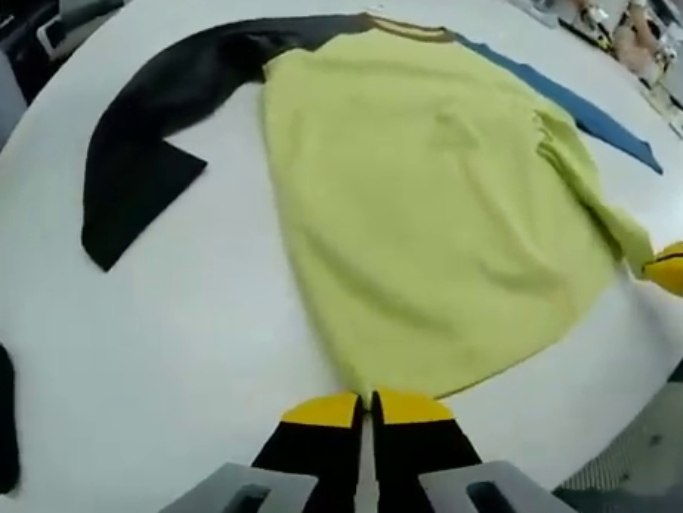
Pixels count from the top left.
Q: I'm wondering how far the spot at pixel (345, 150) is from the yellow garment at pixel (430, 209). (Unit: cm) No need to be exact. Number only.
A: 7
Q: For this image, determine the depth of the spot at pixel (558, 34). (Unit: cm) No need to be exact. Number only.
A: 67
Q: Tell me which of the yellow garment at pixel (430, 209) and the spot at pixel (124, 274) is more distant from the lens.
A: yellow garment at pixel (430, 209)
